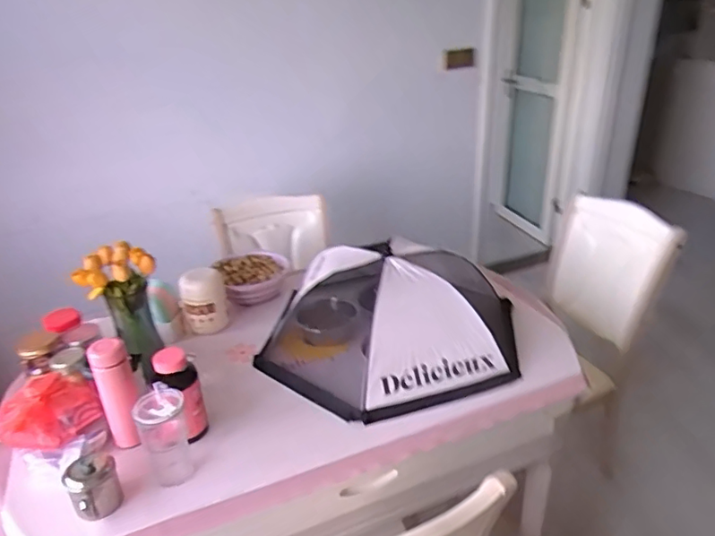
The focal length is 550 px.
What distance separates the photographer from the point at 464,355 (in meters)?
1.154

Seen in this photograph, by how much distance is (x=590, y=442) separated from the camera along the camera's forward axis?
5.725 feet

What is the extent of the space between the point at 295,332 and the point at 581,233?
96.4 centimetres

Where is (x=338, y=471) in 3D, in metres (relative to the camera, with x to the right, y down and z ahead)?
(-0.035, 0.374, 1.005)

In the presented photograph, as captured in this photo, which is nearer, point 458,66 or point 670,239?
point 670,239

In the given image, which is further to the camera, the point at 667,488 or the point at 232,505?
the point at 667,488

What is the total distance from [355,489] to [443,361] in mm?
310

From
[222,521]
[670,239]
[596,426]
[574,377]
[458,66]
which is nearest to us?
[222,521]

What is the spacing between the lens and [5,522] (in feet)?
2.979

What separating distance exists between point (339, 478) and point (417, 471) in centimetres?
17.2

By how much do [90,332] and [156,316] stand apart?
0.145m

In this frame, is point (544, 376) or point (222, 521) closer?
point (222, 521)

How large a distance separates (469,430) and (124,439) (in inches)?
26.66

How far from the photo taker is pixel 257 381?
4.098 ft

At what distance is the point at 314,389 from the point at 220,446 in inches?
8.68

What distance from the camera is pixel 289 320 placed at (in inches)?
52.58

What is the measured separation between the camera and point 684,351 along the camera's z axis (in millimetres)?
2056

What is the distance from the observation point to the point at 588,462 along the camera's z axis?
1.772m

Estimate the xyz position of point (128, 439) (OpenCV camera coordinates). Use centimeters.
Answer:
(-45.1, 33.8, 107.9)

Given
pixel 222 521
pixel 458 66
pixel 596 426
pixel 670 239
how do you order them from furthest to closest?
pixel 458 66, pixel 596 426, pixel 670 239, pixel 222 521

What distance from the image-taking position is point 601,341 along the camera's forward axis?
5.680 feet

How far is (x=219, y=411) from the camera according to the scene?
116.2cm

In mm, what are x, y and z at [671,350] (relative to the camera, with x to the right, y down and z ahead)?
(1186, 313, 2070)
